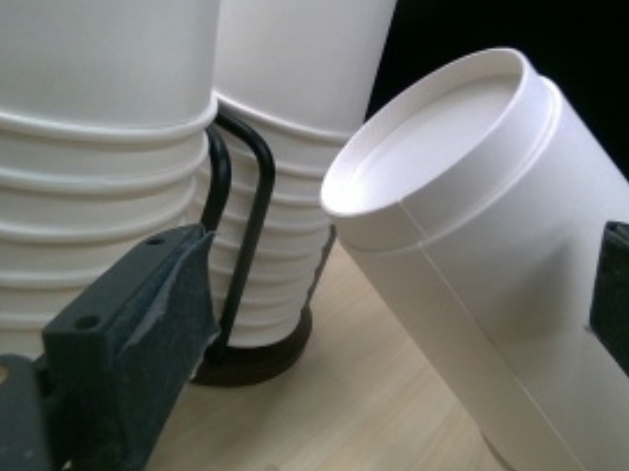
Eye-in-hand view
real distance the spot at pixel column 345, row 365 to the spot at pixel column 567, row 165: 216 mm
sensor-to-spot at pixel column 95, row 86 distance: 118 mm
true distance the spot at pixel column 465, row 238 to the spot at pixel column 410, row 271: 14 mm
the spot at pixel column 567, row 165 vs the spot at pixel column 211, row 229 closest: The spot at pixel column 567, row 165
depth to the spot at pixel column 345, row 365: 295 mm
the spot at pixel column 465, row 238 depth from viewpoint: 100 mm
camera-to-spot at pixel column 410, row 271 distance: 107 mm
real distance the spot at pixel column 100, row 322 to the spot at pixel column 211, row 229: 118 mm
